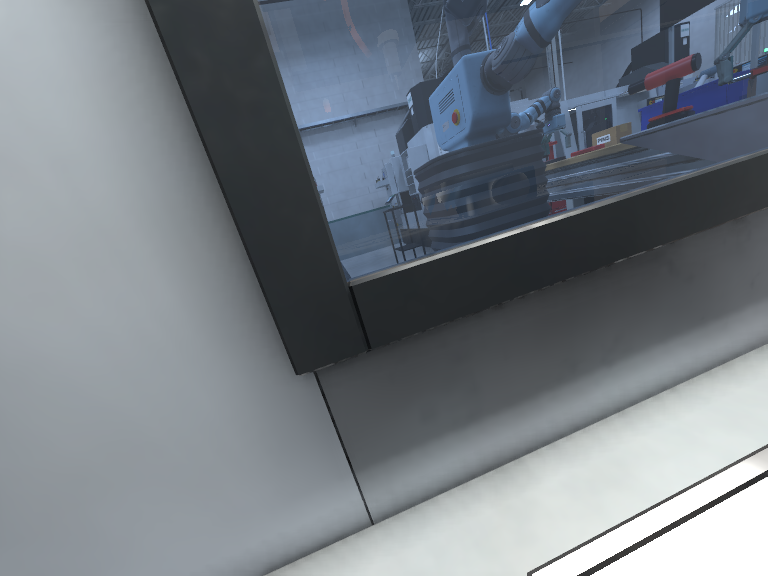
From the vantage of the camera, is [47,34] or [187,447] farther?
[187,447]

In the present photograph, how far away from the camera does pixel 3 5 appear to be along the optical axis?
18.7 centimetres

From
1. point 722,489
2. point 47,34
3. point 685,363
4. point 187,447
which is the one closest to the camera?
point 722,489

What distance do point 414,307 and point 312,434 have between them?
179 millimetres

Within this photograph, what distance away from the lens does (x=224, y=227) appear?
24.2cm

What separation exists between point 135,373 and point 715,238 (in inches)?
27.28

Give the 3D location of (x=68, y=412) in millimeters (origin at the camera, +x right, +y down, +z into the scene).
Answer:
(-277, 109, 244)

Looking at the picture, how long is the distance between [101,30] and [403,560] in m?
0.53

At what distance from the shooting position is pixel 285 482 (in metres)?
0.30

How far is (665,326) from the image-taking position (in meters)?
0.38

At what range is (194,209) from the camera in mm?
234

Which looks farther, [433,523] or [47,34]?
[433,523]

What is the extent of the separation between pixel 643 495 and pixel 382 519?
0.945 ft

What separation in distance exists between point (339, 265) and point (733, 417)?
0.51 metres

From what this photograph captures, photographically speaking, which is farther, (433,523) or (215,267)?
(433,523)

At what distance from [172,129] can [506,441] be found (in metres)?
0.48

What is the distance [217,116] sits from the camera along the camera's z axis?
200 millimetres

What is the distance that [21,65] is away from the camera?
0.20 metres

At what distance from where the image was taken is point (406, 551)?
302 millimetres

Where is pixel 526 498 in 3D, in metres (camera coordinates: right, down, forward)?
(0.164, 0.243, 0.320)

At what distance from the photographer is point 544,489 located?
32.4cm

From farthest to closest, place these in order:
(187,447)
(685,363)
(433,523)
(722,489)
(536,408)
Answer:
(685,363) → (536,408) → (433,523) → (187,447) → (722,489)

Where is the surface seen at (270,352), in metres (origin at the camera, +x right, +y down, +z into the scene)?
(-0.111, 0.063, 0.272)
